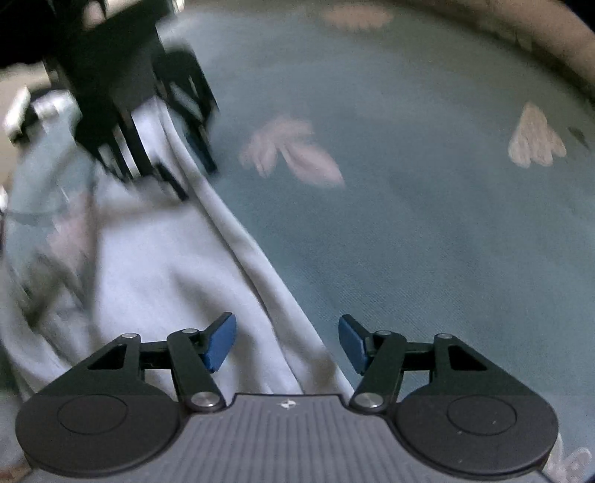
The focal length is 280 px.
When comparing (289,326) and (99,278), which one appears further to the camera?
(99,278)

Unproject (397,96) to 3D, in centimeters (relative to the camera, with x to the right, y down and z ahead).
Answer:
(12.0, -18.1, 25.8)

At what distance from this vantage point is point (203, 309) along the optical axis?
191 millimetres

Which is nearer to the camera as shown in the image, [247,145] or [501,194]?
[501,194]

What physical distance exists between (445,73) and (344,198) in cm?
25.4

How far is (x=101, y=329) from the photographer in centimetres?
19.8

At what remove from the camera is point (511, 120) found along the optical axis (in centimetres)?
21.6

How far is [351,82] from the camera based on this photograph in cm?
28.2

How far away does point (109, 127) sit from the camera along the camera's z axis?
168mm

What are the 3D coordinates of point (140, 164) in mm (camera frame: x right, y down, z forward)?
(-129, -80, 205)

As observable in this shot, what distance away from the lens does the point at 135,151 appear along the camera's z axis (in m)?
0.197

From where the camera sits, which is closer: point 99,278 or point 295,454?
point 295,454

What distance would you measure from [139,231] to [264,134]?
0.540ft

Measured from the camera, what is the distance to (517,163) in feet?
0.645

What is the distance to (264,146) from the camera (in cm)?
26.3

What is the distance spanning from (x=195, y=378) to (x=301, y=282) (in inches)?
5.55

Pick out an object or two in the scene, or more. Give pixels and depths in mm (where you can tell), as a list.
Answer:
- grey sweatpants [178,268]: 224 mm
- rolled pink quilt [521,33]
- bedsheet [427,222]: 198 mm

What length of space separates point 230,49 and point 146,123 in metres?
0.217
